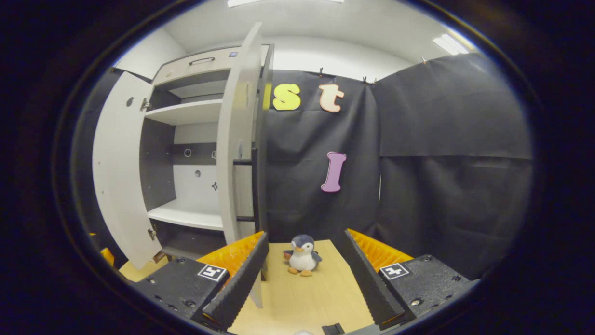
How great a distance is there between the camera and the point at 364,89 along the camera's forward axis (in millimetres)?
1034

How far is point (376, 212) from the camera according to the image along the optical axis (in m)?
1.07

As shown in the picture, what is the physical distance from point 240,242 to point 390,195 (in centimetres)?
113.9

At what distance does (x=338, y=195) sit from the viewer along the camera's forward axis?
41.32 inches

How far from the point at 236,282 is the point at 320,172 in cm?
99.5

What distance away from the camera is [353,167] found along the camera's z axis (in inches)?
41.46

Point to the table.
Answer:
(325, 295)

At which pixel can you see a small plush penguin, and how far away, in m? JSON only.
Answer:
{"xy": [301, 255], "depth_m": 0.623}

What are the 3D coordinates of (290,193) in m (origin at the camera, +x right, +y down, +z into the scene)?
(-0.044, 0.195, 1.015)

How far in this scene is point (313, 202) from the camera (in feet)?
3.40

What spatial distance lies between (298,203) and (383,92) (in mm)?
1173

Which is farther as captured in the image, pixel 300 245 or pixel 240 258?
pixel 300 245

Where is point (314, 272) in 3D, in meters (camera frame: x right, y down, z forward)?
(0.084, 0.628, 0.626)

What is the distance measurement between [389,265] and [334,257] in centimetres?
91.9

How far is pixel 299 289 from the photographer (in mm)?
495

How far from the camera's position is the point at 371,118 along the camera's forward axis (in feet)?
3.38

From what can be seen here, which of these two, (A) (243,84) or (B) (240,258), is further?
(A) (243,84)

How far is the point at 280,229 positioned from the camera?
3.292ft

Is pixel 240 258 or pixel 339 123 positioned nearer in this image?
pixel 240 258
